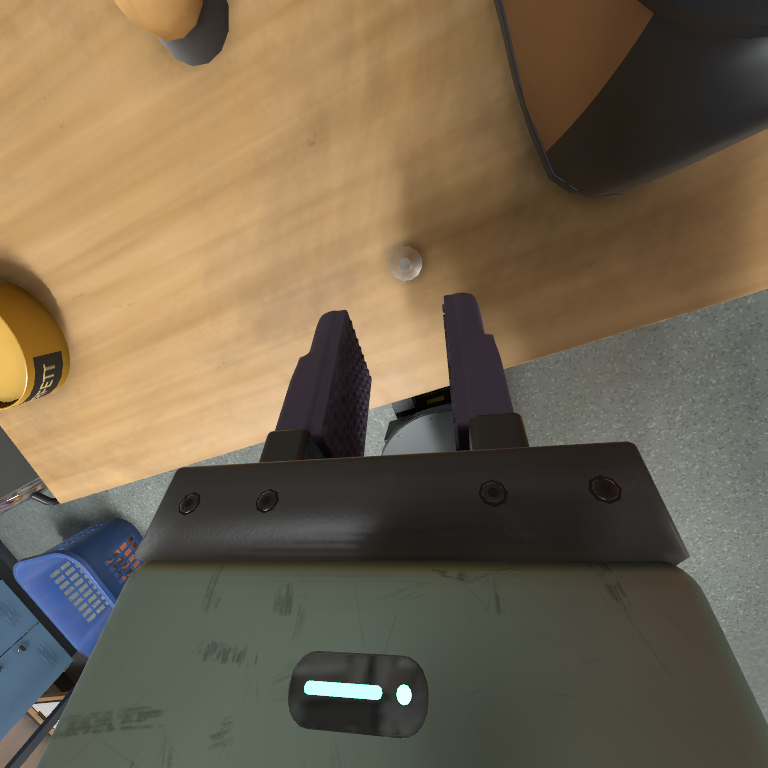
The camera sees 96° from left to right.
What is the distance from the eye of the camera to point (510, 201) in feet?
0.54

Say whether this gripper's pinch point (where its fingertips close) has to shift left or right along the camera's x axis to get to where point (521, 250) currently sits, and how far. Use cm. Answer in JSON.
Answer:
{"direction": "right", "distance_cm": 6.1}

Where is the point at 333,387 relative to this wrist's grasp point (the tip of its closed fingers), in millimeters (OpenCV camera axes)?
(-22, 17, -32)

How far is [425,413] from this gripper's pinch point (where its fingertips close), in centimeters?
81.7

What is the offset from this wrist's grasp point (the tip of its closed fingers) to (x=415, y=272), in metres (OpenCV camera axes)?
(0.009, -0.042, 0.046)

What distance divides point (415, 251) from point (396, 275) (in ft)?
0.05

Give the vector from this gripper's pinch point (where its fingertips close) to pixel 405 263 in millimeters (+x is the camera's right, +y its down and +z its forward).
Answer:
(4, -44, 41)

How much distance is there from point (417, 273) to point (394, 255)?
15 millimetres

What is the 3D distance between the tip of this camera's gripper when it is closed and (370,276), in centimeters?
7.1

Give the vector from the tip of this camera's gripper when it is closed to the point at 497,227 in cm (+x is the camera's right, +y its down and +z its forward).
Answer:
(4.8, -6.1, 3.8)

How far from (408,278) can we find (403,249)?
0.01 metres

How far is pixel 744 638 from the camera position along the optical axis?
1.31m

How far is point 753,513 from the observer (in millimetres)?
1137

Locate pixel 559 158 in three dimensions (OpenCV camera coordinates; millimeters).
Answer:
(67, -86, 132)

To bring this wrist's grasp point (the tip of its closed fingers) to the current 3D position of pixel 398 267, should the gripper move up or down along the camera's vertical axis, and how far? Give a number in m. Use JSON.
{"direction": "up", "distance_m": 0.043}

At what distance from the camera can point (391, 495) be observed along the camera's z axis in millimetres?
64

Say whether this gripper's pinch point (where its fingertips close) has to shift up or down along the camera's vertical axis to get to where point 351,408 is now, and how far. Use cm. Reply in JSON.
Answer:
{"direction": "down", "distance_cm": 2.4}

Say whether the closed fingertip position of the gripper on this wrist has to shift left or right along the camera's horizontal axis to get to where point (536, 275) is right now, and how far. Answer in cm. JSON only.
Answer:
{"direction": "right", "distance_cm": 7.0}

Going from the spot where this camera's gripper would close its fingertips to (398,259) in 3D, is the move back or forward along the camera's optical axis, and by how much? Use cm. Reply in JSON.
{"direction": "forward", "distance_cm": 4.2}

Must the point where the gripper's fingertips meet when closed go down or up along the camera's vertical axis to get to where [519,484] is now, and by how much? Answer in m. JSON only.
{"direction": "down", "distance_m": 0.033}
